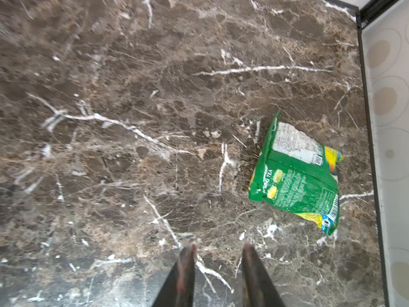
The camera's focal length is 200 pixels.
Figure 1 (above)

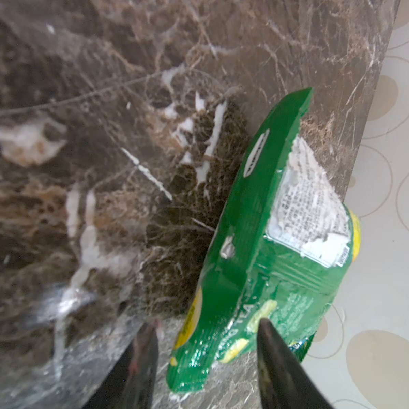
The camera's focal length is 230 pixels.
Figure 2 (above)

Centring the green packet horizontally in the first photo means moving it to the left.
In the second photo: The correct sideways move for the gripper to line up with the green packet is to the right.
